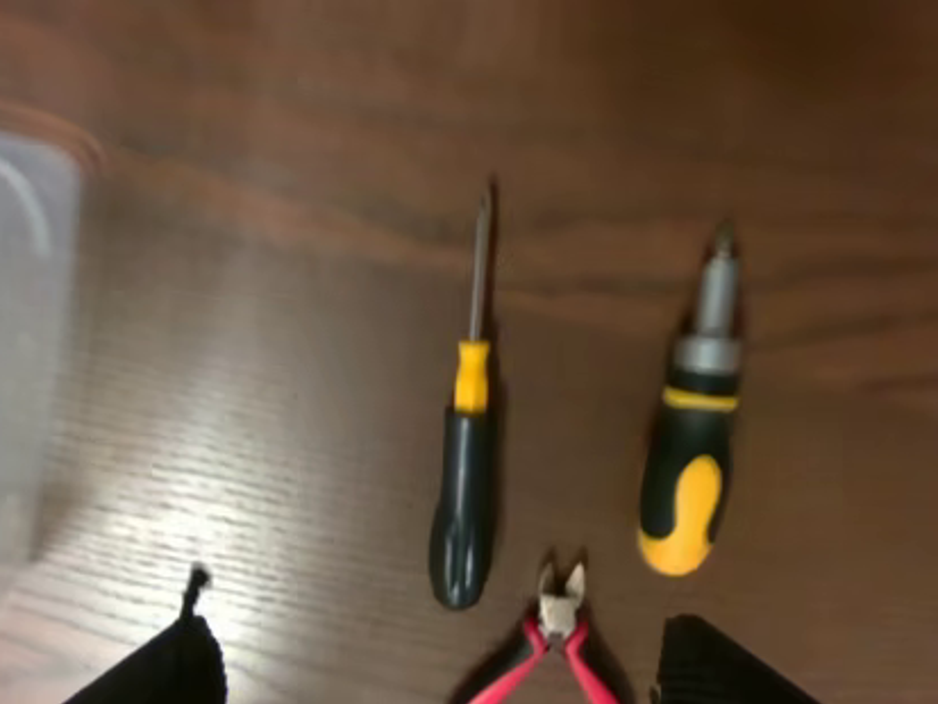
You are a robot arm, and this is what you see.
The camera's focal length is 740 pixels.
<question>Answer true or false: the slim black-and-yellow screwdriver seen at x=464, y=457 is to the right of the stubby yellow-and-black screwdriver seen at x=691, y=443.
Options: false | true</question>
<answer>false</answer>
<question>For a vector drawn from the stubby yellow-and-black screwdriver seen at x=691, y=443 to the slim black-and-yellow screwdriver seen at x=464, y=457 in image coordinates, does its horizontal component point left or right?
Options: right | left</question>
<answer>left</answer>
